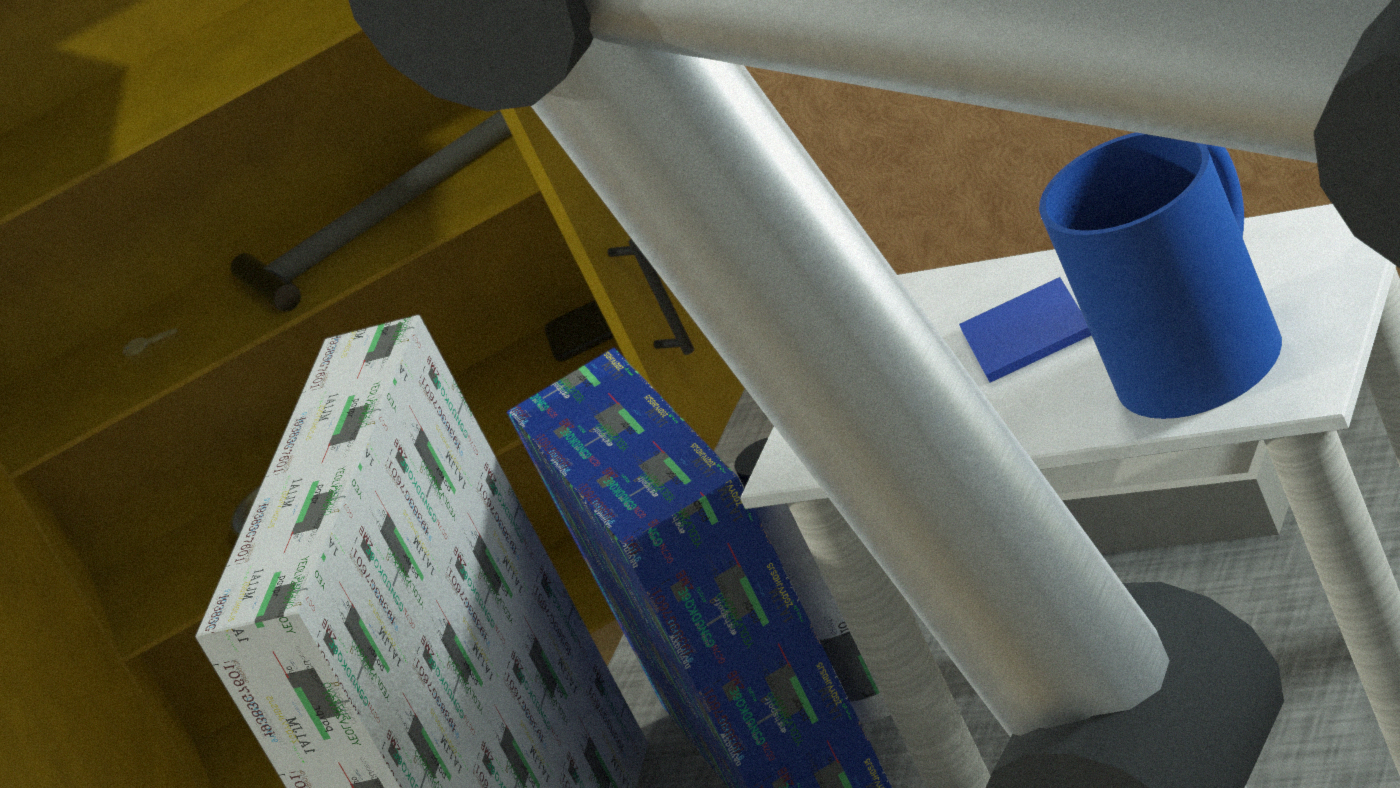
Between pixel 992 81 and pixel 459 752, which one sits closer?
pixel 992 81

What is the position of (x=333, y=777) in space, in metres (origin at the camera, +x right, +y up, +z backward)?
(-0.166, -0.174, -1.730)

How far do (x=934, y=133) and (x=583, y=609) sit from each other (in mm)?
1669

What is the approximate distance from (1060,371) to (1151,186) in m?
0.099

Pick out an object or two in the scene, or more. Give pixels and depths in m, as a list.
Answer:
- mug (1163, 272): 1.581 m

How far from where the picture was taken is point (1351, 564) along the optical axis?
162.8 cm

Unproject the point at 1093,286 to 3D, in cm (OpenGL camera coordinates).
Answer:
(16.4, 4.5, -159.6)

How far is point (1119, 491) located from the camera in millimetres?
1944

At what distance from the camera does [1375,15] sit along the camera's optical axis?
1185mm

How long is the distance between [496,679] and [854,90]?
0.505m

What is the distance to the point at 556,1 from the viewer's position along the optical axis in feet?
4.317

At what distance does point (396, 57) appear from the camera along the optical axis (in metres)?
1.366

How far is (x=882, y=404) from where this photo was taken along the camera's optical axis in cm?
141.3

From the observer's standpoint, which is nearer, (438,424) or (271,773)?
(438,424)

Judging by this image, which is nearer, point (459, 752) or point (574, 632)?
point (459, 752)

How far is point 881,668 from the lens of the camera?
68.99 inches

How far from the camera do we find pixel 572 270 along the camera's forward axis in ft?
12.495

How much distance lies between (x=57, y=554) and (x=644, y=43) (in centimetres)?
231.6
